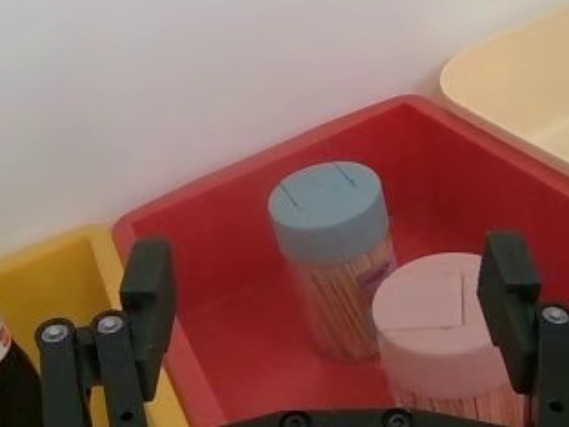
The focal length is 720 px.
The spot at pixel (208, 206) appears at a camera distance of 14.3 inches.
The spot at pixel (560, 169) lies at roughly 12.0 inches from the camera.
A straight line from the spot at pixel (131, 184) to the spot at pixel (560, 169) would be 8.5 inches long.
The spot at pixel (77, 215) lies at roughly 14.9 inches from the camera.
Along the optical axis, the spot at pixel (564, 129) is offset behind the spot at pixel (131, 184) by 2.7 inches.
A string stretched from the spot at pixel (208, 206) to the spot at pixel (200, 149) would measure 1.8 inches.
